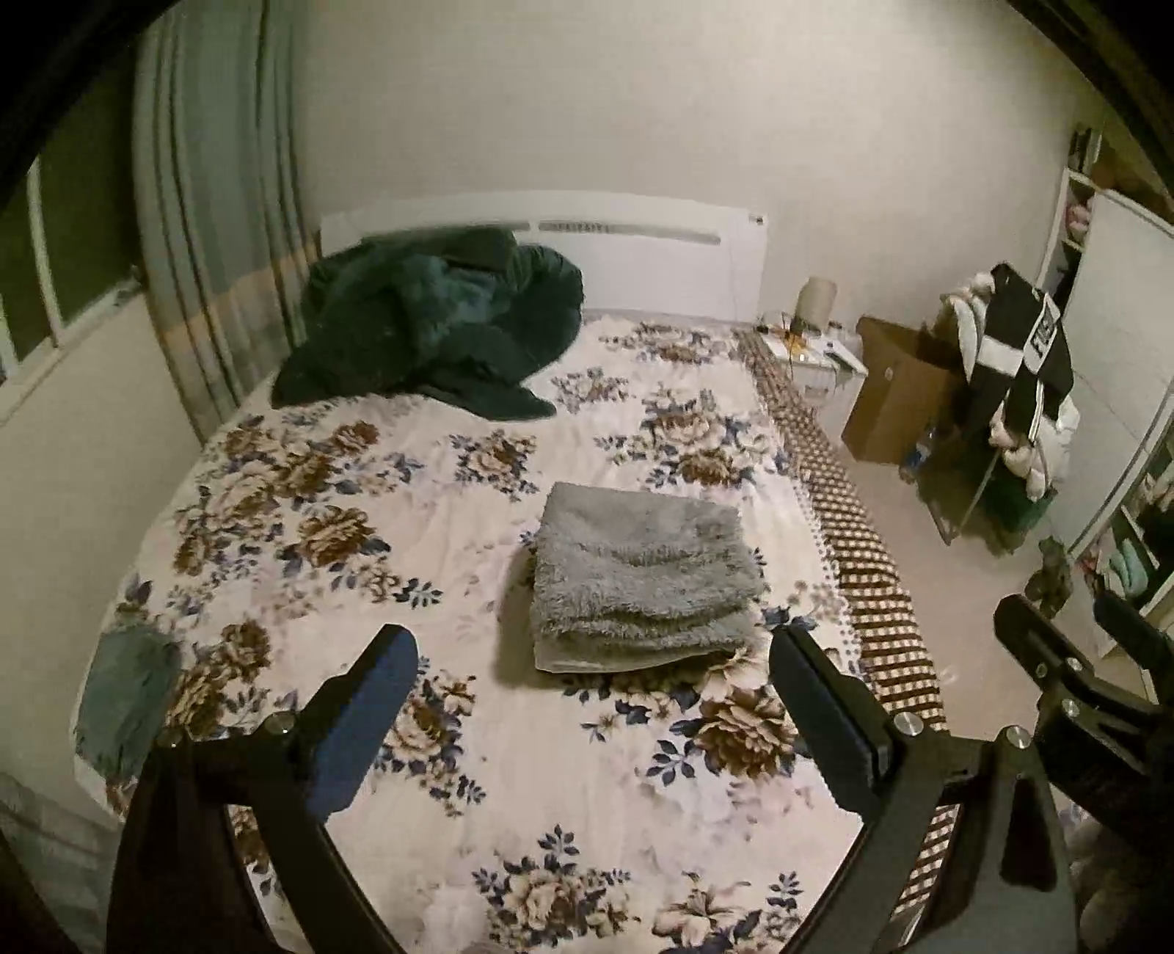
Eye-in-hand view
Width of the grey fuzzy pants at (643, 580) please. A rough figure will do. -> Around 292 mm across.
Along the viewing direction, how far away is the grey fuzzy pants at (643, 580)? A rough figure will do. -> The depth is 540 mm.
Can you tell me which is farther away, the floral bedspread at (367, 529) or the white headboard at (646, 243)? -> The white headboard is further.
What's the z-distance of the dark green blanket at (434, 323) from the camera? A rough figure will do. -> Roughly 1023 mm from the viewpoint.
